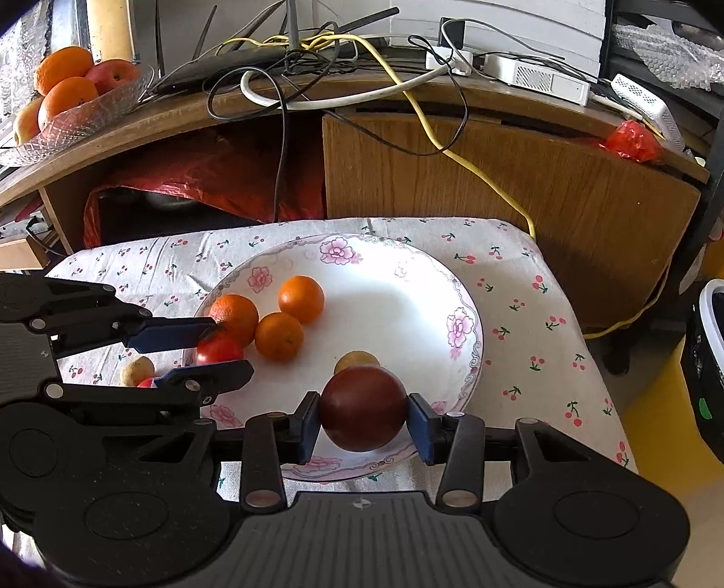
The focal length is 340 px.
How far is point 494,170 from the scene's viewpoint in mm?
270

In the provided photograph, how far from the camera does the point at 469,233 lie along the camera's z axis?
290 mm

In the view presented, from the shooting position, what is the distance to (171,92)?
0.305 m

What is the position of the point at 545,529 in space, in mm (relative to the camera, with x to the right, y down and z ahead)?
(30, 35, 42)

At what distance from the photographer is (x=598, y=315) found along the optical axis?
1.203 feet

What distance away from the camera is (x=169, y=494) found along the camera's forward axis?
1.92 inches

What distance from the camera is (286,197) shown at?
42.1 centimetres

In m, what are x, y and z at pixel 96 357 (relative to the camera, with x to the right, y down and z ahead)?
(-0.230, 0.032, 0.220)

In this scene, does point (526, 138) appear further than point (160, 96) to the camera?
No

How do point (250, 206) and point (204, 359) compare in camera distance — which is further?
point (250, 206)

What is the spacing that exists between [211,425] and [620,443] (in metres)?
0.227

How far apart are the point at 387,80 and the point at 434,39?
0.321 metres

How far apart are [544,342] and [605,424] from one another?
7.6 cm

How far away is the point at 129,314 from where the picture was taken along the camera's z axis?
0.139m

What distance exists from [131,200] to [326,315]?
371mm

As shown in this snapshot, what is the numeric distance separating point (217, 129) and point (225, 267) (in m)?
0.244

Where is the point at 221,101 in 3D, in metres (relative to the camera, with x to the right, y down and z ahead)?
(-0.125, -0.191, 0.230)

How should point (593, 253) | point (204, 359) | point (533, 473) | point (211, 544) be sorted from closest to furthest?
1. point (211, 544)
2. point (533, 473)
3. point (204, 359)
4. point (593, 253)

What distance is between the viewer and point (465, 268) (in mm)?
268

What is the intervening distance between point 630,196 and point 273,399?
384 mm

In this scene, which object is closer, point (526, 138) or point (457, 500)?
point (457, 500)

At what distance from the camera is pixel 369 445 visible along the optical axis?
136 millimetres

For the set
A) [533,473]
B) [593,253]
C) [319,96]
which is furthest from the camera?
[593,253]
